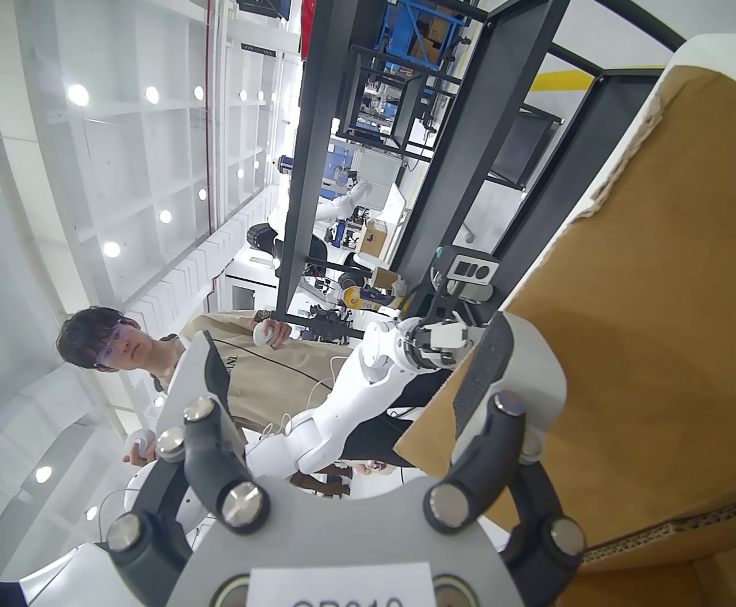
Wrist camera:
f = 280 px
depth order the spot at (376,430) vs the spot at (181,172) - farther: The spot at (181,172).
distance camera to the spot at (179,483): 0.07 m.
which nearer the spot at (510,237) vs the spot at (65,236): The spot at (510,237).
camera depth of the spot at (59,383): 3.03 m.
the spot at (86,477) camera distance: 3.38 m.
